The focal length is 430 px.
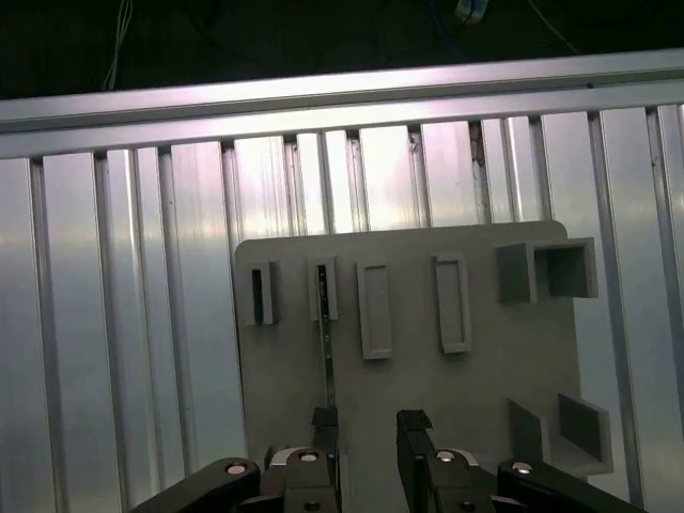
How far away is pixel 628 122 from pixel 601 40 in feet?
3.596

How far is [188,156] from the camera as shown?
26.6cm

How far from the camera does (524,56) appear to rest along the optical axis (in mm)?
1102

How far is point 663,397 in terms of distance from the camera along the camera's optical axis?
269 mm

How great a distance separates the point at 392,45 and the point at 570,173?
958 mm

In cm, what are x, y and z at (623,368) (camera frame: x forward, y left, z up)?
(26.9, -18.2, -6.8)

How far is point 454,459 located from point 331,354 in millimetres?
146

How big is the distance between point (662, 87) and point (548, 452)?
245 millimetres

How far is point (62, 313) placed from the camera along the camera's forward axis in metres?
0.259

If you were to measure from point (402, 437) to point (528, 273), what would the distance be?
0.124 m

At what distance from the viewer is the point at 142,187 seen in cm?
26.4

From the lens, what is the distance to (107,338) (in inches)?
10.19

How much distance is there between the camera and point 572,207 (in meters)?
0.272

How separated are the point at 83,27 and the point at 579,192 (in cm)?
129.0

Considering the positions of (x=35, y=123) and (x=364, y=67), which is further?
(x=364, y=67)

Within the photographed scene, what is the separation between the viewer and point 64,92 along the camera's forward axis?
42.43 inches

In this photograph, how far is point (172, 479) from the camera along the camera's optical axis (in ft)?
0.843

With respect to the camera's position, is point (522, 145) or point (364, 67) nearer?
point (522, 145)

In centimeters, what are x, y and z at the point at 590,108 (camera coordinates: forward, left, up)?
(27.5, -16.4, 10.1)

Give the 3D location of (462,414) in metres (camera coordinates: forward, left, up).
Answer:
(0.256, -0.074, -0.092)
